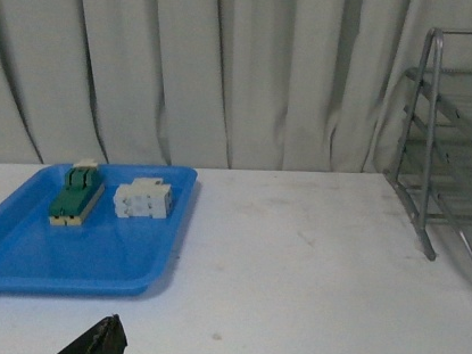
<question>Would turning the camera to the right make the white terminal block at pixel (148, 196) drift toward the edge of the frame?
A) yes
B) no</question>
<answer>A</answer>
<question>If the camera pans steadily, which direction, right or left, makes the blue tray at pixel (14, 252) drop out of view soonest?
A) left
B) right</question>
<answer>B</answer>
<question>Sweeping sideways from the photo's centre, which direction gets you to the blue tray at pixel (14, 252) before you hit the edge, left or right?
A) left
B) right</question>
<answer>A</answer>
